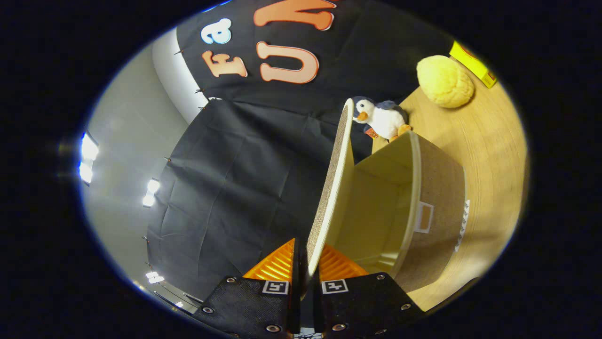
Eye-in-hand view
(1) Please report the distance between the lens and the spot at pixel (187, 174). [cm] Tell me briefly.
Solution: About 91.1 cm.
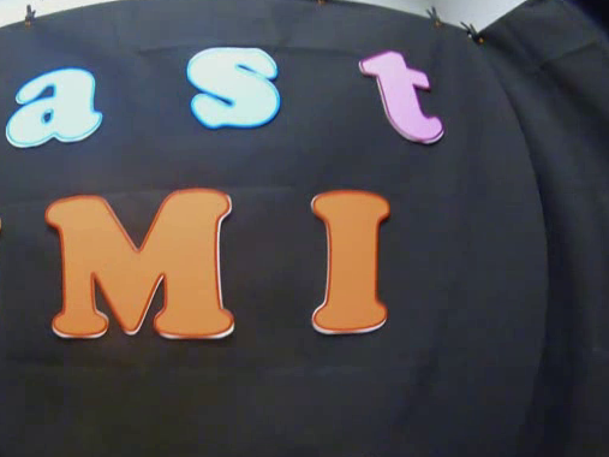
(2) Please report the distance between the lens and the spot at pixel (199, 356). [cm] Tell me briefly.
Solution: About 69.0 cm.
